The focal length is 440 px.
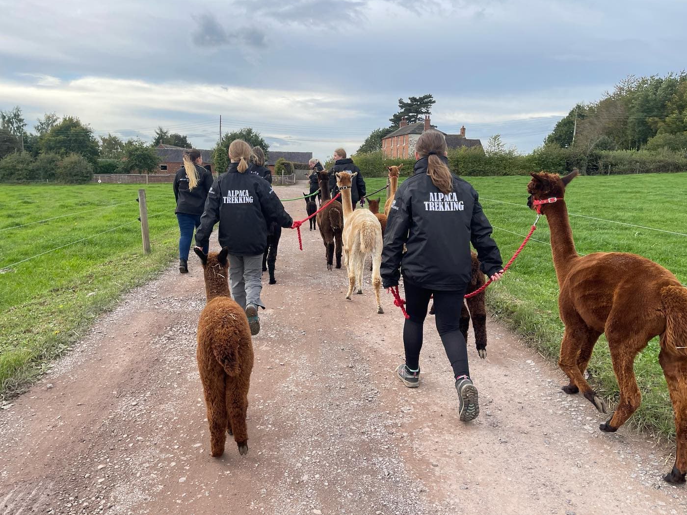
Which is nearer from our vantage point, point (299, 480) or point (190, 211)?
point (299, 480)

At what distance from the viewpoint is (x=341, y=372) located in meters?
4.56

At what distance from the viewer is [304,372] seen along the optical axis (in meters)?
4.56

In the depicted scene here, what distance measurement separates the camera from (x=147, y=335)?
5.51m

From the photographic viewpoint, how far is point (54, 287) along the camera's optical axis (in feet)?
25.1

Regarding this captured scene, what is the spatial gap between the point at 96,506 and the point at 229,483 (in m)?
0.80

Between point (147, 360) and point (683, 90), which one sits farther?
point (683, 90)

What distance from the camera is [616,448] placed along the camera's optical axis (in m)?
3.26

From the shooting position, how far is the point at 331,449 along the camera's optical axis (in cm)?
333

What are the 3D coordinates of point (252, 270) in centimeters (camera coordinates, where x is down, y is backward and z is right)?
(15, -533, -108)

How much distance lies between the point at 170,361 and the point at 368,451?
8.45ft

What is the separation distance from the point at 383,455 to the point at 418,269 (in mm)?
1431

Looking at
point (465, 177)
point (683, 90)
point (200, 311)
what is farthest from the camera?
point (683, 90)

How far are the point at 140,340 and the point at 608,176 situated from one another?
33.1 meters

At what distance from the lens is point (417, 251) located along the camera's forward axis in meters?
3.58

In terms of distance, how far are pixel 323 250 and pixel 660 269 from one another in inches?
316

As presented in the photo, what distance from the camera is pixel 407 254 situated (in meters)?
3.71

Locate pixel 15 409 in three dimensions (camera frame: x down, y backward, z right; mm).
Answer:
(1323, -3864, -2843)

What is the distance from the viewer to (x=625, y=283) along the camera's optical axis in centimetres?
320

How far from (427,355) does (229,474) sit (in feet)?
8.49

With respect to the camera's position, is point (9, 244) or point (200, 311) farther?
point (9, 244)

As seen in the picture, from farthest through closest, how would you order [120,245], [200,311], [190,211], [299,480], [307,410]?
[120,245] → [190,211] → [200,311] → [307,410] → [299,480]

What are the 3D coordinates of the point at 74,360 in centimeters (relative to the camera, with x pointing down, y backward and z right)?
(111, -482, -291)
